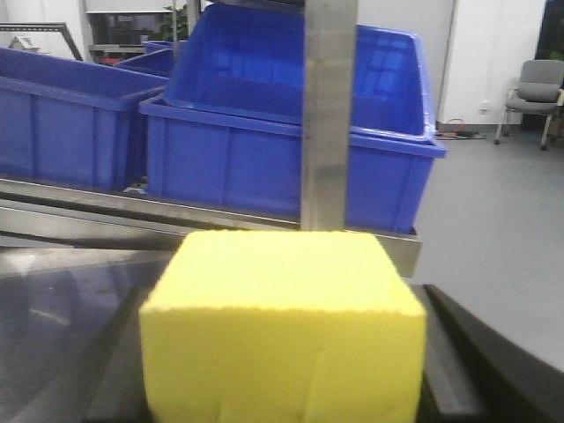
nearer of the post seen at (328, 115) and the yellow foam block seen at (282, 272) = yellow foam block
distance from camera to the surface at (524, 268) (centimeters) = 221.6
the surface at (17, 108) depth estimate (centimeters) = 67.4
